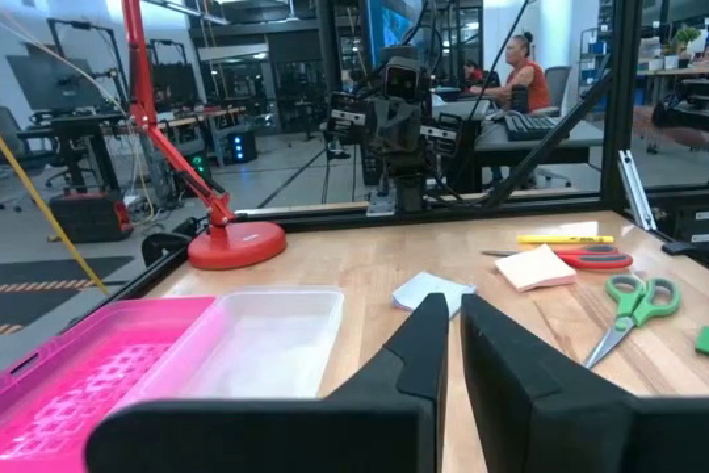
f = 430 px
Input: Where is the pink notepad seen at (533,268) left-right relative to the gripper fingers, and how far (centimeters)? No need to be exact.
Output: right: 14 centimeters
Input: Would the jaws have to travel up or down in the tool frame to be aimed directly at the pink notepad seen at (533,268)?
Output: down
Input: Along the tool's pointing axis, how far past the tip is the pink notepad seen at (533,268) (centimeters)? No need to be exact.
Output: 39 centimeters
